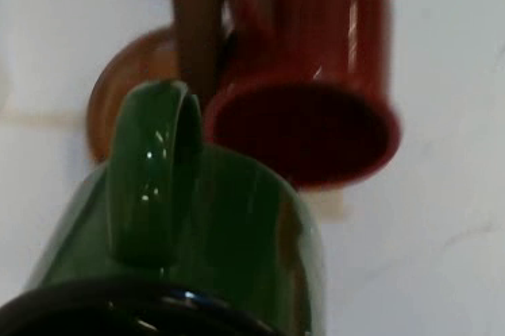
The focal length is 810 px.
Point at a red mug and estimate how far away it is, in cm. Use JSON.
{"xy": [300, 104], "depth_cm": 45.2}
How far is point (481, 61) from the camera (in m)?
0.524
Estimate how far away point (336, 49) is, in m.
0.378
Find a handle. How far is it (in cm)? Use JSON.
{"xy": [133, 193], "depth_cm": 14.7}
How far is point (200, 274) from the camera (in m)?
0.150
